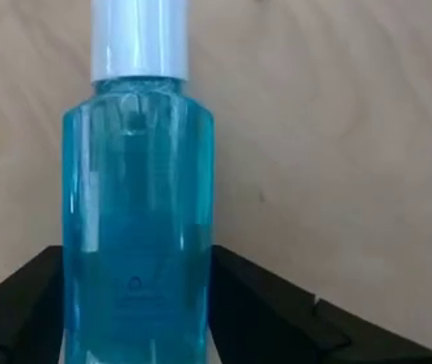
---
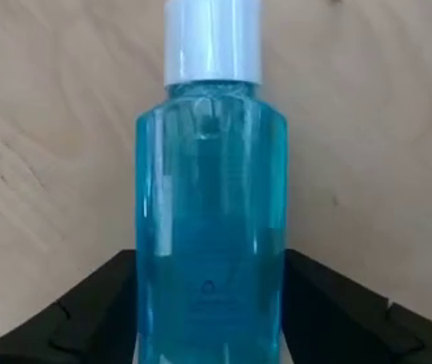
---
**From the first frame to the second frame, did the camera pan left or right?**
left

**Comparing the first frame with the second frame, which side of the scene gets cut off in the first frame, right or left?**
left

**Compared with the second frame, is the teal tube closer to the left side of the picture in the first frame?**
yes

